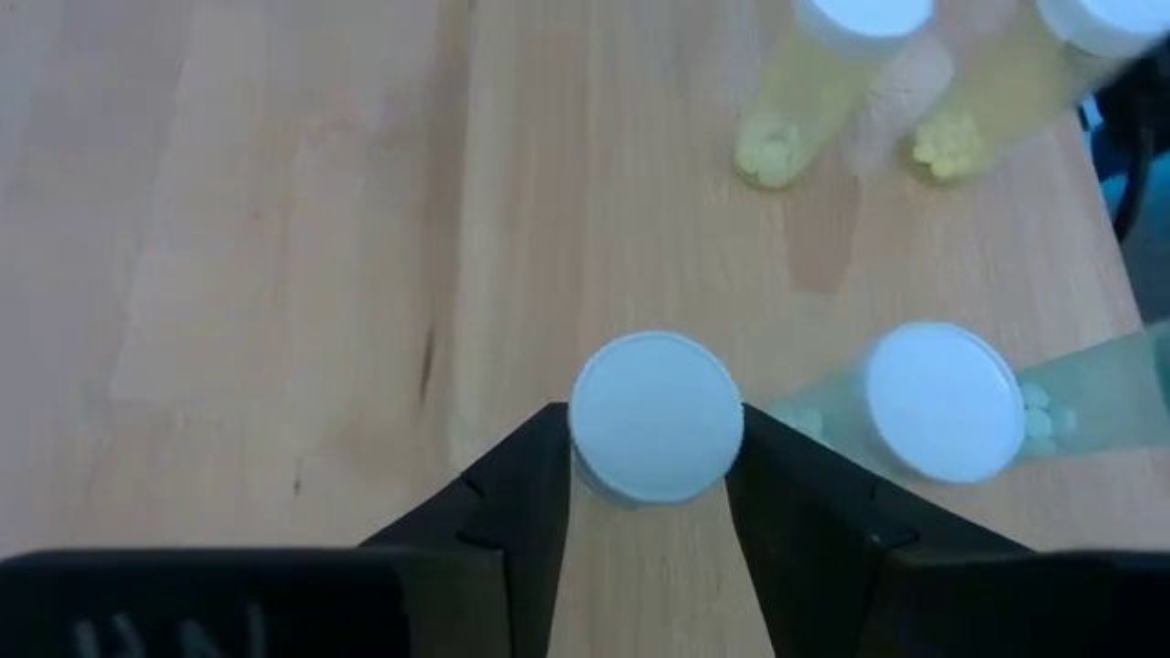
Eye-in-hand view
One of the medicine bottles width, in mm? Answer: 27 millimetres
